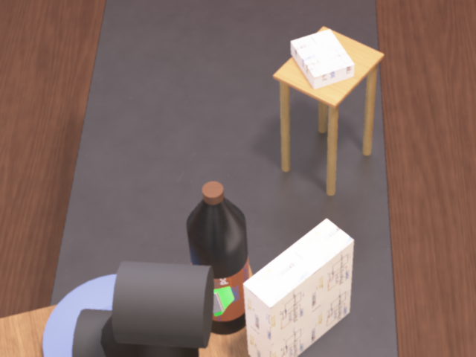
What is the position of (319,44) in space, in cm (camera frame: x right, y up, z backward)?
(13.4, 21.9, -177.2)

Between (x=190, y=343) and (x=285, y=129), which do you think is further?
(x=285, y=129)

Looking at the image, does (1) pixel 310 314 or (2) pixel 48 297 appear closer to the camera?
(1) pixel 310 314

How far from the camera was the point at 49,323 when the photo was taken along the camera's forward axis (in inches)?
68.47

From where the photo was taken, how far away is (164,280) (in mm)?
1064

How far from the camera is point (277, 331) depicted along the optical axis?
159.3cm

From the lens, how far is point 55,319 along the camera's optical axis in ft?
5.728

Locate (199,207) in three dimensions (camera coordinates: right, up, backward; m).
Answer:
(-0.055, -0.041, -1.550)

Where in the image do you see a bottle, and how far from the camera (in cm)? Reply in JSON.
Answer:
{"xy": [221, 251], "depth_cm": 156.3}

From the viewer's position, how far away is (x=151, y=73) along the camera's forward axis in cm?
213.5

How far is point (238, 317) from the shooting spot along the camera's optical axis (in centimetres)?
170.6

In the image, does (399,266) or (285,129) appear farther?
(399,266)

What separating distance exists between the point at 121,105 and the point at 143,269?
1.036 m

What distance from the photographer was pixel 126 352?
114.0cm

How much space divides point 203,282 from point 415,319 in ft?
6.140

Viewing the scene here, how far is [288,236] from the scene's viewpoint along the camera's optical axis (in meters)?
1.856

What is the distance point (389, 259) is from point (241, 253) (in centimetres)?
33.3

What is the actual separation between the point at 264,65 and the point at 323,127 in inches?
8.52
